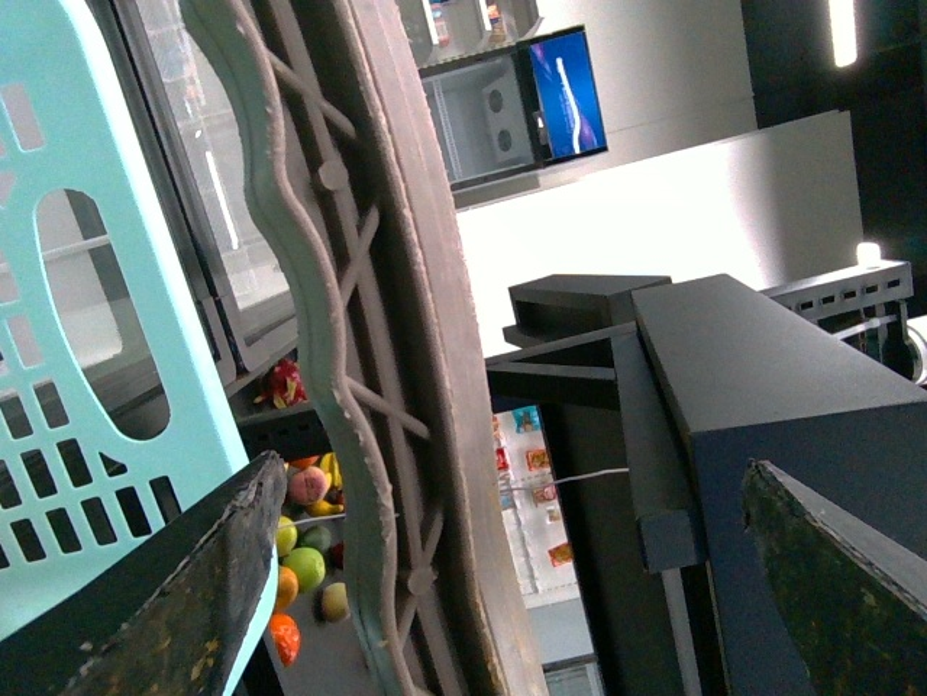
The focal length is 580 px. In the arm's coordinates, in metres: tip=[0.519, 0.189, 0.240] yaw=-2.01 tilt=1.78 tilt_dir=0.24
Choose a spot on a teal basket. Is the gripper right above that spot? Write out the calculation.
Teal basket: at (73, 518)
Where the gripper would land: (465, 491)
Gap right in the image ≈ -0.033 m
Gap up in the image ≈ 0.162 m, after correcting for the viewing angle (in raw pixels, the point is below the landing spot)
Image right, in the arm's axes = (cos(yaw), sin(yaw)) = (cos(-2.01), sin(-2.01)) = (-0.425, -0.905)
Image up, in the arm's axes = (-sin(yaw), cos(yaw)) = (0.905, -0.425)
Move = gap right × image right + gap up × image up = -0.033 × (-0.425, -0.905) + 0.162 × (0.905, -0.425) = (0.161, -0.039) m
New position = tip + move = (0.519, 0.189) + (0.161, -0.039) = (0.680, 0.150) m
Length of the move = √(0.161² + (-0.039)²) = 0.166 m
Lined up (within 0.02 m)? 0.166 ≥ 0.02, so no
